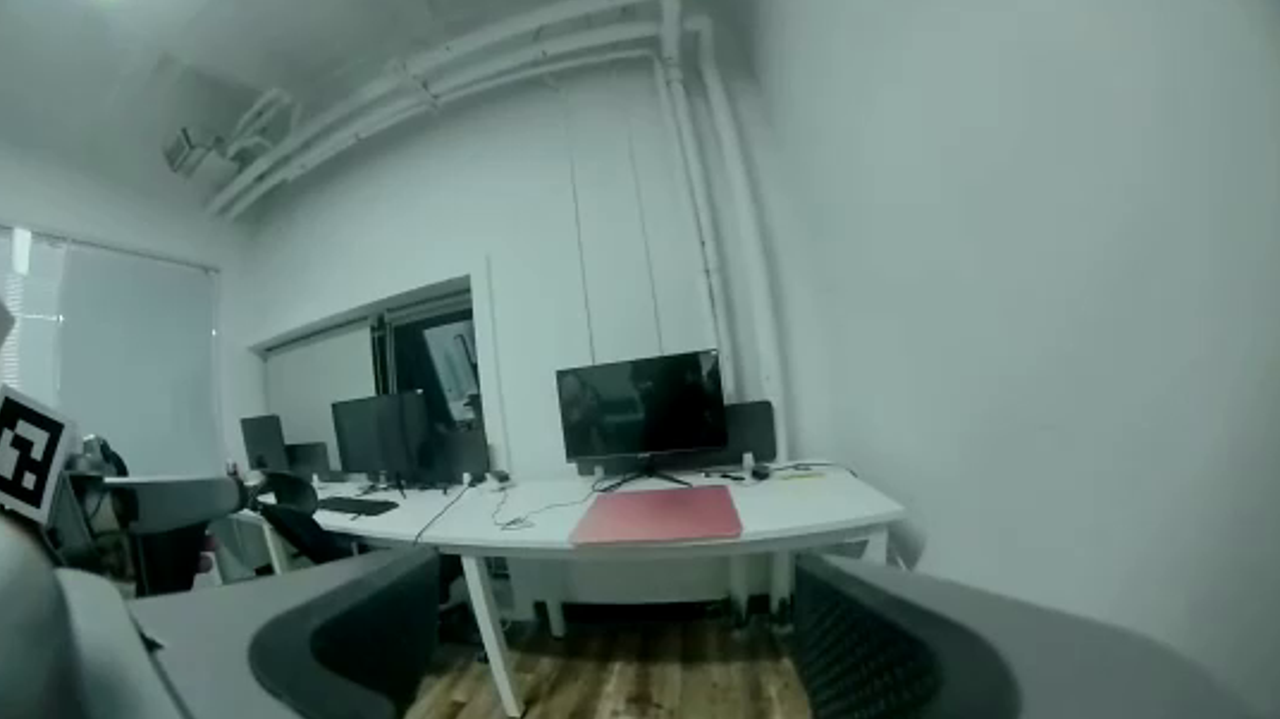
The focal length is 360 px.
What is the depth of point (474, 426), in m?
1.942
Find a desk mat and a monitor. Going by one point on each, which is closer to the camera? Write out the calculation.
Desk mat: at (660, 514), depth ≈ 100.5 cm
Monitor: at (641, 412), depth ≈ 134.0 cm
Comparison: 100.5 < 134.0
Answer: desk mat
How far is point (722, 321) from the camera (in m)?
1.443
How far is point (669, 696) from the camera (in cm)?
108.7
